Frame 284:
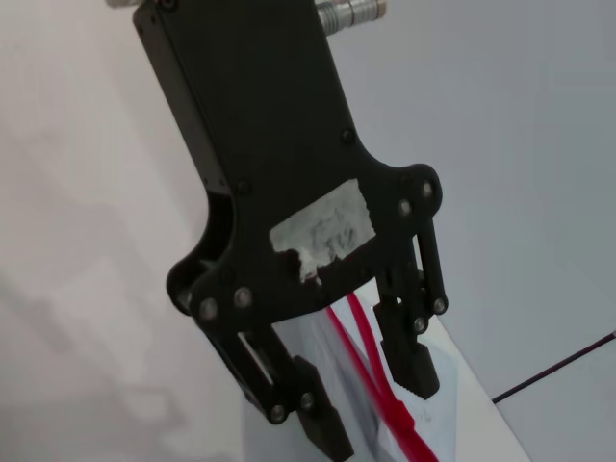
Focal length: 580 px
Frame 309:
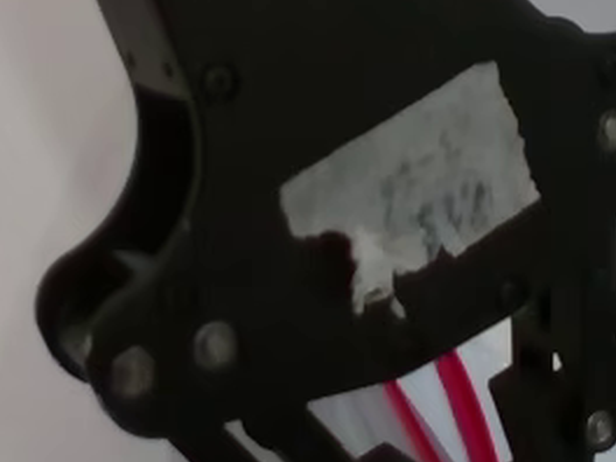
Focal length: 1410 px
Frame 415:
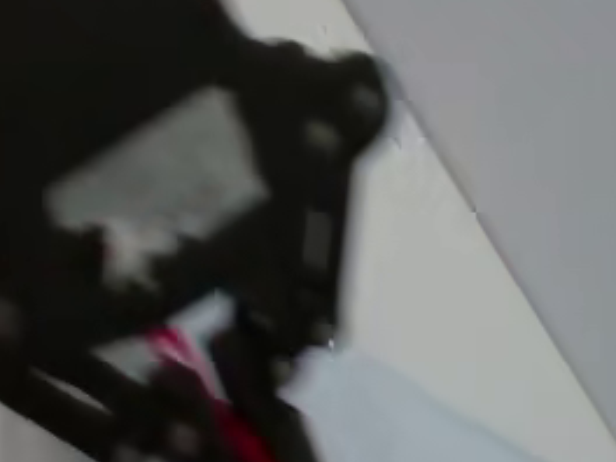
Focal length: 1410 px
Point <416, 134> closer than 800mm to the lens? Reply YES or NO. YES
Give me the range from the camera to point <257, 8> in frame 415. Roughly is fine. 512mm
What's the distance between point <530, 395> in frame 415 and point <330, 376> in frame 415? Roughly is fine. 84mm
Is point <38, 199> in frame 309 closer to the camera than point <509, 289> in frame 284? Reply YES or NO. YES
